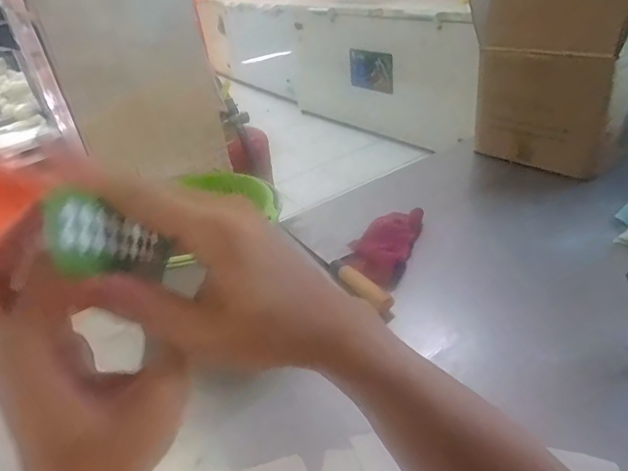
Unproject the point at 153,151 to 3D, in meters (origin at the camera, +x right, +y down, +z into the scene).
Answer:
(-0.244, -0.128, 0.702)

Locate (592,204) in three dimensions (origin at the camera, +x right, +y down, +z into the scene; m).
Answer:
(0.497, -0.055, 0.820)

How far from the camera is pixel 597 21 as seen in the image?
0.806 meters

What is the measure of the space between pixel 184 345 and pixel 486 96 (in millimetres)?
964

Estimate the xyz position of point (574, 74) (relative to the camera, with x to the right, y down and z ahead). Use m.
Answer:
(0.467, -0.290, 0.826)

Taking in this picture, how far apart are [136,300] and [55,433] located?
2.49 inches

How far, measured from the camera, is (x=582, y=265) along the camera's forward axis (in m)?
0.739

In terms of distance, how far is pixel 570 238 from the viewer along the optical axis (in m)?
0.751

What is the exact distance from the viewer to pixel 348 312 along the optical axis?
0.240 m

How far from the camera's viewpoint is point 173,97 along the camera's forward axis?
69.1cm

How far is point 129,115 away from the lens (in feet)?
2.182

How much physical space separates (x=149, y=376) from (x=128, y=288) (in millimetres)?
41

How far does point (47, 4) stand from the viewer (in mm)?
562

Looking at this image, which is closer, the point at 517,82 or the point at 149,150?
the point at 149,150

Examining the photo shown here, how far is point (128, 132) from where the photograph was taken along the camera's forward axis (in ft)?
2.199

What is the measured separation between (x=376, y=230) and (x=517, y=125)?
47.6 cm

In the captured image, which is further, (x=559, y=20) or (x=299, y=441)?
(x=559, y=20)

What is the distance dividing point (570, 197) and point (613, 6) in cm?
31.7

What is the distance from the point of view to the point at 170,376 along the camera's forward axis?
211mm

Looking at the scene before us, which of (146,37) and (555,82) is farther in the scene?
(555,82)

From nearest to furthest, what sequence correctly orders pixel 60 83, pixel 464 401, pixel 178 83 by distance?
1. pixel 464 401
2. pixel 60 83
3. pixel 178 83

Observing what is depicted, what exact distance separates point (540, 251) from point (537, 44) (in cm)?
56.0

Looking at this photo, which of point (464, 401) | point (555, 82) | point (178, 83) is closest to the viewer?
point (464, 401)
